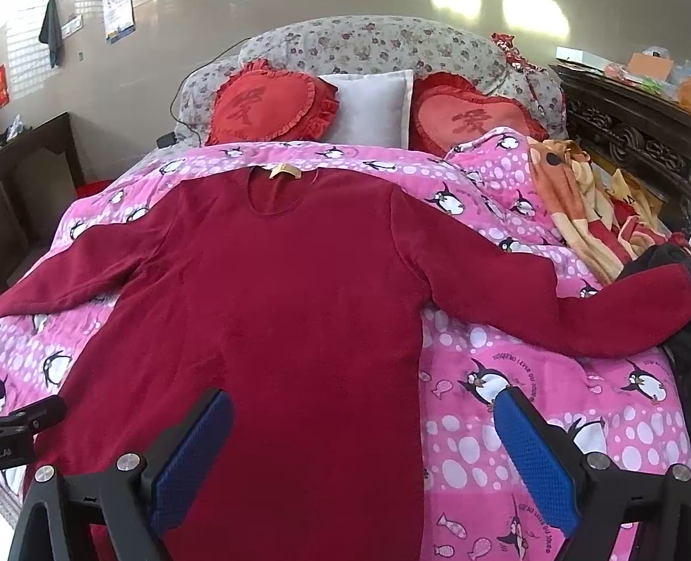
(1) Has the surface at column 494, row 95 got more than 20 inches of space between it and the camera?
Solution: Yes.
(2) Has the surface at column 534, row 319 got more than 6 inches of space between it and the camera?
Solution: Yes.
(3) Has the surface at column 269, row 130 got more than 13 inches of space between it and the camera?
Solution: Yes.
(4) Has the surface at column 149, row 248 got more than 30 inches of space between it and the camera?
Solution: No.
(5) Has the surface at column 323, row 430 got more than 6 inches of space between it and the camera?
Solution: Yes.
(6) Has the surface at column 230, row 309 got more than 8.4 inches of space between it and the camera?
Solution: Yes.
